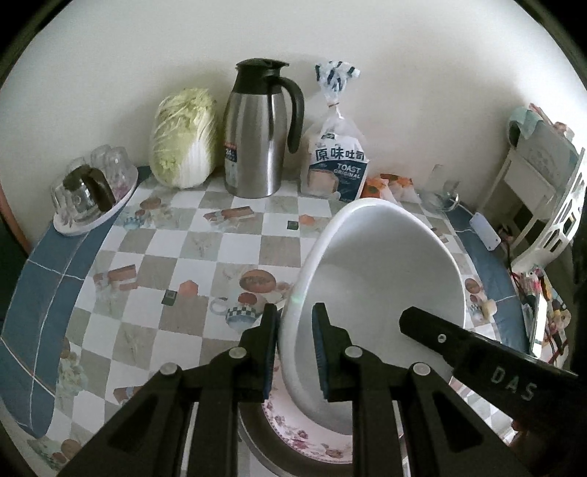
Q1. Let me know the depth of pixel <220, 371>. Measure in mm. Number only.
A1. 67

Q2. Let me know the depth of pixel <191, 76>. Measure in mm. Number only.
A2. 345

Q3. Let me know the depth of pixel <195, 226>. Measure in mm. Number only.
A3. 385

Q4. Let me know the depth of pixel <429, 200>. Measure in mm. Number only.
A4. 524

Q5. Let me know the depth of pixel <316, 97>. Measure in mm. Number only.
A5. 407

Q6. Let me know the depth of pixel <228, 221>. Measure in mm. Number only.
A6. 403

